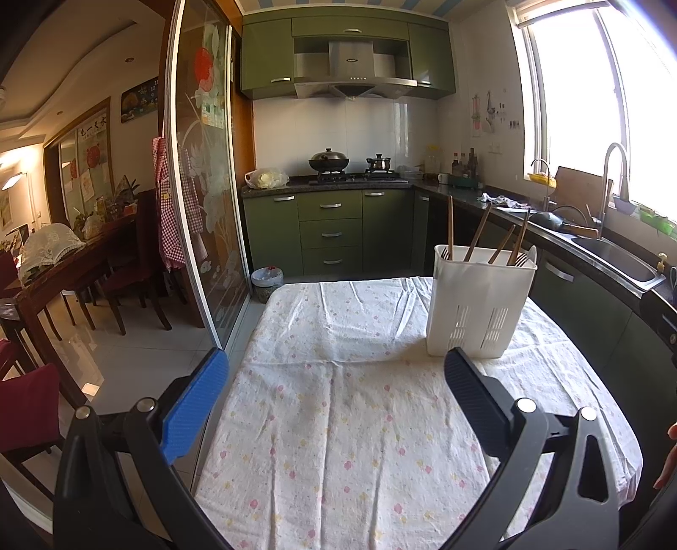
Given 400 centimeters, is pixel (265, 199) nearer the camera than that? Yes.
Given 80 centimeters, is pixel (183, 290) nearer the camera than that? No.
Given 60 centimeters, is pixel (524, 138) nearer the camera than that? No.
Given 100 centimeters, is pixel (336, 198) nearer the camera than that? No.
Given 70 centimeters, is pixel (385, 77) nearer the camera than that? No.
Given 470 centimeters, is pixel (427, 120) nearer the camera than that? Yes.
